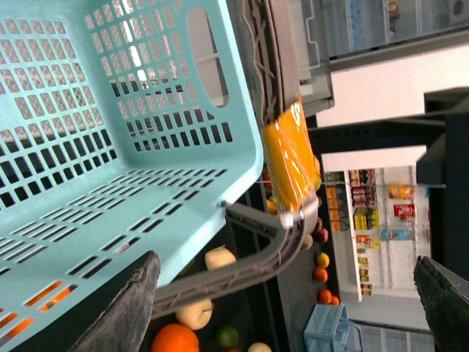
The turquoise basket near (98, 121) — left of the gripper or not? Return JSON. Answer: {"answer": true}
What's the distance to the turquoise basket near (98, 121) from the camera position, in millimeters? Return JSON. Answer: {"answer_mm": 399}
